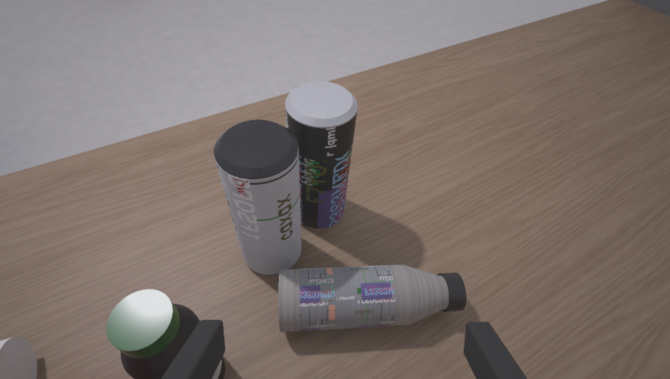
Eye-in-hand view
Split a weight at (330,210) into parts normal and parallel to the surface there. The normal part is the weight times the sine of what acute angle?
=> 0 degrees
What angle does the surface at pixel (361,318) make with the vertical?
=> 23 degrees
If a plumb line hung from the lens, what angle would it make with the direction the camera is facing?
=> 40 degrees
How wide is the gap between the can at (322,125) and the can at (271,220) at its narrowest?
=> 1 centimeter
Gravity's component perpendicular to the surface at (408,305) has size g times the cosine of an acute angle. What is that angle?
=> 45 degrees
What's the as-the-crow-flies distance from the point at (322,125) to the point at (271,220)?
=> 7 centimeters
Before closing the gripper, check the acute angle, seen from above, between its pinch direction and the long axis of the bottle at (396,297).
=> 5 degrees
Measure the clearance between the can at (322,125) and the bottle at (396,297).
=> 5 centimeters
